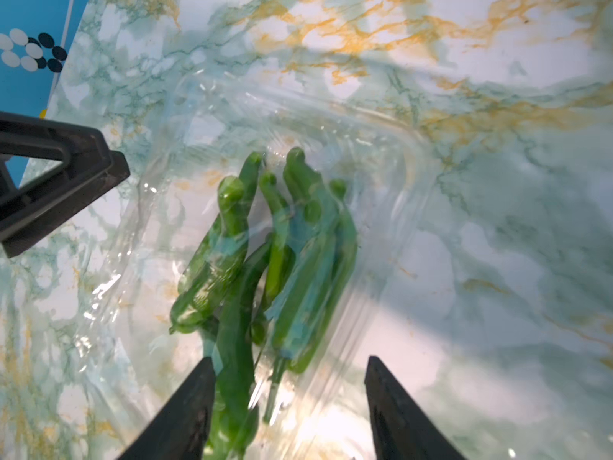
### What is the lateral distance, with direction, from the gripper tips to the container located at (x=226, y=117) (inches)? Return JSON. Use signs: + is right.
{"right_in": -1.8}

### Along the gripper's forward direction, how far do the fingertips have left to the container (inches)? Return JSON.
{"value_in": 6.2}

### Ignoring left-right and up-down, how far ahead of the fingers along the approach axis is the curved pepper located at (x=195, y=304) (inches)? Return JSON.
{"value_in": 1.9}

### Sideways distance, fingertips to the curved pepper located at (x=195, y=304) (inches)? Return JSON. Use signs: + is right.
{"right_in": -1.9}

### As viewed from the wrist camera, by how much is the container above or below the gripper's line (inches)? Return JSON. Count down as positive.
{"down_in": -2.7}

